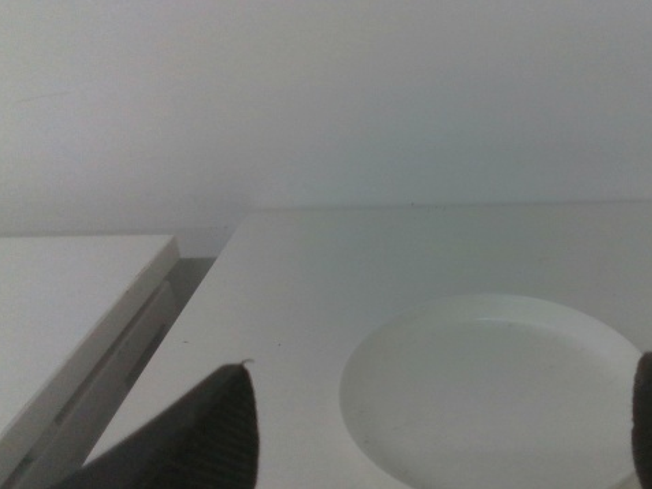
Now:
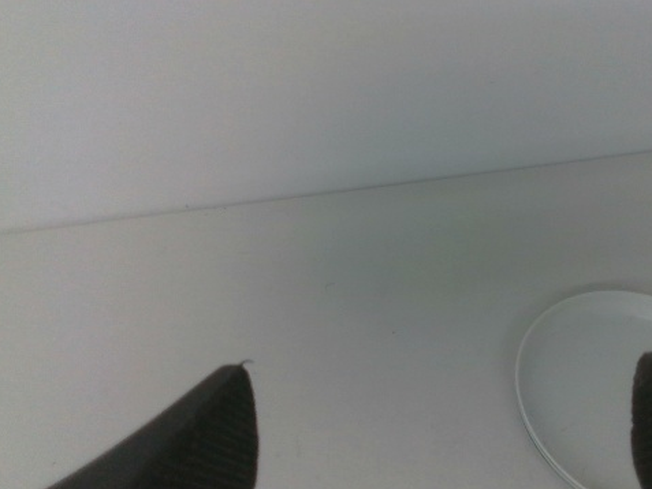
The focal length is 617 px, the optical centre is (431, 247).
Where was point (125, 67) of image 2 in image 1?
[382, 48]
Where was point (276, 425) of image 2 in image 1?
[477, 340]
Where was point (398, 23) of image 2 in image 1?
[621, 21]
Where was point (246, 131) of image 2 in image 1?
[467, 124]
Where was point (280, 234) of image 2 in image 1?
[484, 223]
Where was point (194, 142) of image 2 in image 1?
[421, 130]
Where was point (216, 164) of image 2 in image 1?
[435, 157]
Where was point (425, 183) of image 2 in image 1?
[630, 201]
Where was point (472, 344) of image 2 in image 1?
out of view
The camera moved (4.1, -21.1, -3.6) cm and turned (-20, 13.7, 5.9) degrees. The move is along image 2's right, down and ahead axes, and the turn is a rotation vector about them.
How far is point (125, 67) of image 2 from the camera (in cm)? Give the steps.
Same point in image 1: (382, 48)
Lens distortion: small
Corrected for the turn = (382, 48) rotated by (20, -13.7, -5.9) degrees = (159, -239)
Shift in y = -239 - 67 = -306 px
Pixels from centre = -239 - 247 = -486 px
Depth = (focal length × move down - pixels from centre × move ahead) / shift = (617 × (-21.1) - (-486) × (-3.6)) / (-306) = (-13018.7 - 1749.6) / (-306) = -14768.3 / (-306) = 48.3 cm
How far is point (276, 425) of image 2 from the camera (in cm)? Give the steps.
Same point in image 1: (477, 340)
Lens distortion: small
Corrected for the turn = (477, 340) rotated by (20, -13.7, -5.9) degrees = (325, 124)
Shift in y = 124 - 425 = -301 px
Pixels from centre = 124 - 247 = -123 px
Depth = (focal length × move down - pixels from centre × move ahead) / shift = (617 × (-21.1) - (-123) × (-3.6)) / (-301) = (-13018.7 - 442.8) / (-301) = -13461.5 / (-301) = 44.7 cm
